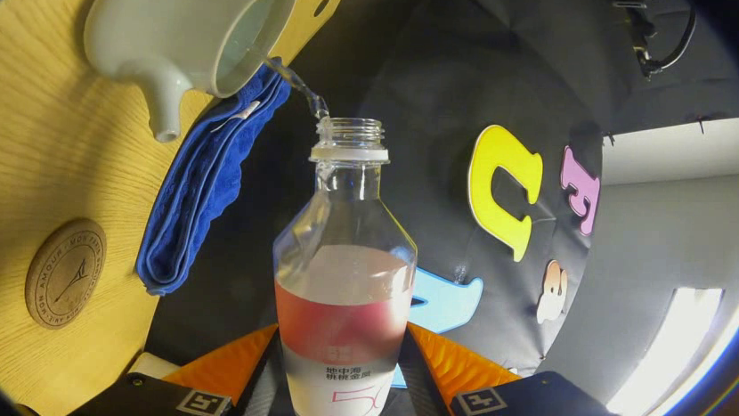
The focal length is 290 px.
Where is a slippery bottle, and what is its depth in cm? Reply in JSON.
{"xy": [344, 247], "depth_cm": 9.8}
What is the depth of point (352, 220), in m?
0.103
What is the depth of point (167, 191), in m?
0.207
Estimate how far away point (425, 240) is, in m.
0.554
